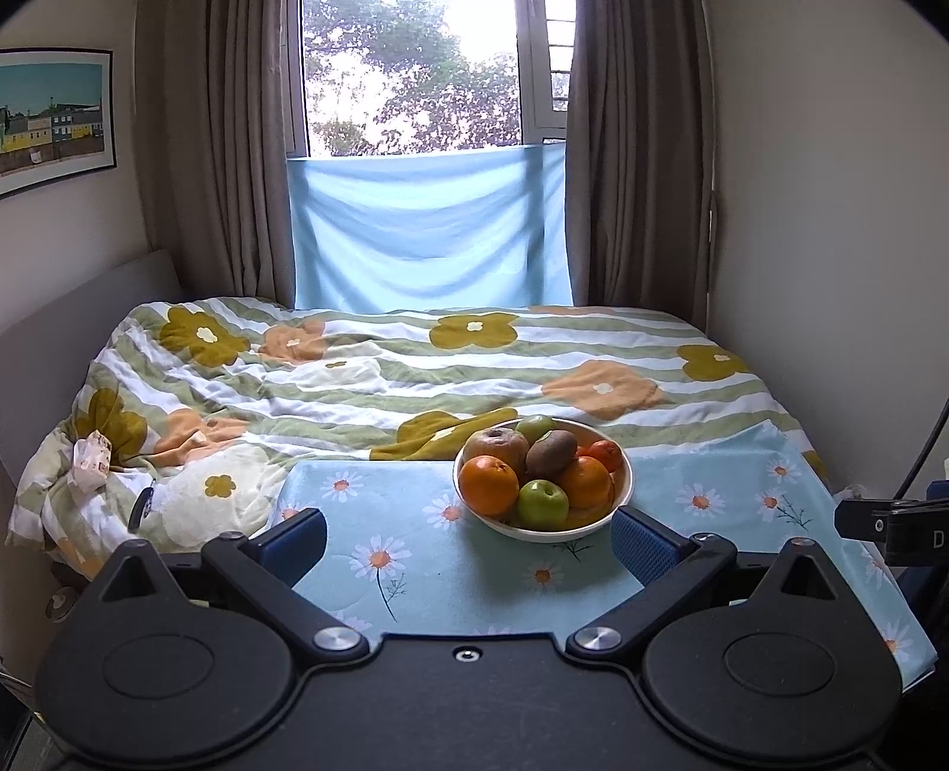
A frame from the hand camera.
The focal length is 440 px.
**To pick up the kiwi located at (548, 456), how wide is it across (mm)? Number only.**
41

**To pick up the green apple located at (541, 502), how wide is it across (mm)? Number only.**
52

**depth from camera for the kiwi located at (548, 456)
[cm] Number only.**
45.5

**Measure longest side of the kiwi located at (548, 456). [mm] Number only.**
67

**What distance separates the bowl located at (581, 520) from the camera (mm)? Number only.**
441

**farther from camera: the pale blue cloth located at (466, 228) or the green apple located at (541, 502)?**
pale blue cloth

